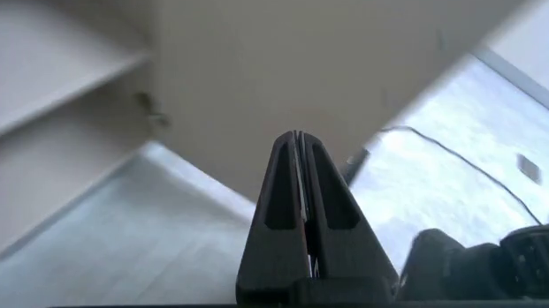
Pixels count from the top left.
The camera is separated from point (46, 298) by 0.592 m.
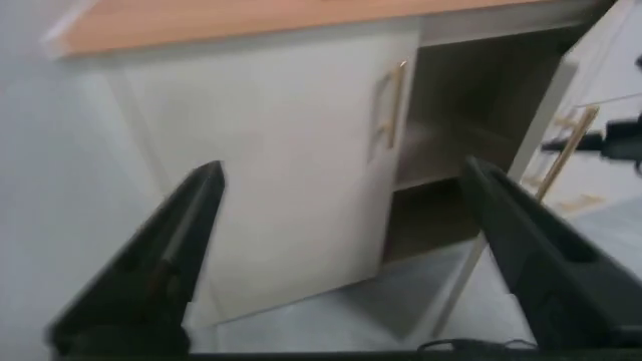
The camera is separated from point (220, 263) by 0.639 m.
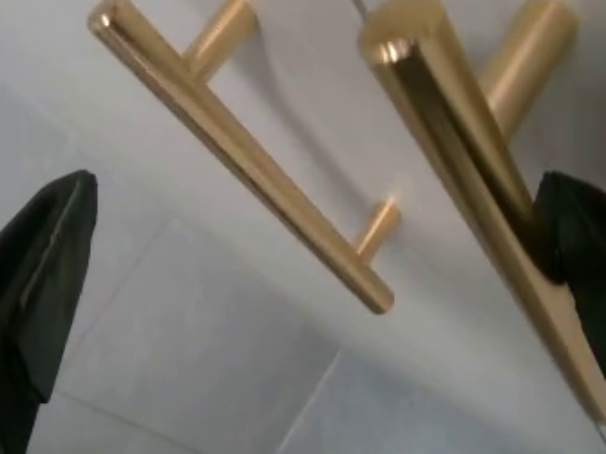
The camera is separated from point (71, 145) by 0.525 m.
